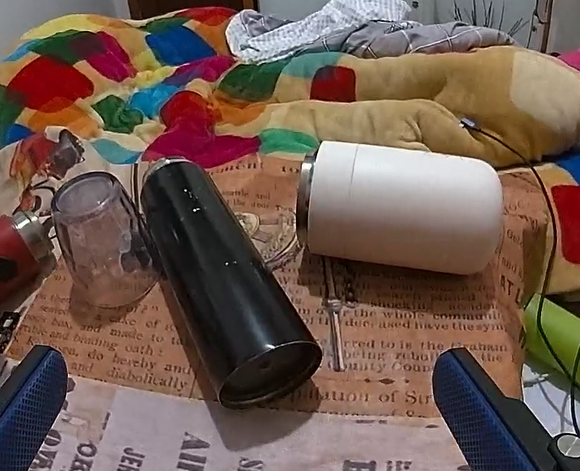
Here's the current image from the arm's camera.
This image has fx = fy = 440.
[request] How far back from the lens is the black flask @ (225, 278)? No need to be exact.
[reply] About 25 cm.
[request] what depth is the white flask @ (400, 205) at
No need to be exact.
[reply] It's about 27 cm away.
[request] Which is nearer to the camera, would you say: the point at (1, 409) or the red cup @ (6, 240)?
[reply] Should be the point at (1, 409).
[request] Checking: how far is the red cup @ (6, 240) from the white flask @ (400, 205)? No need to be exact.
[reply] Somewhere around 31 cm.
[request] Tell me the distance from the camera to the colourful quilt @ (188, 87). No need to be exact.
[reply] The camera is 75 cm from the colourful quilt @ (188, 87).
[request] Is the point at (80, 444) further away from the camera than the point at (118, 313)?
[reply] nope
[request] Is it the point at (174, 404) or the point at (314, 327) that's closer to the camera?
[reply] It looks like the point at (174, 404) is nearer.
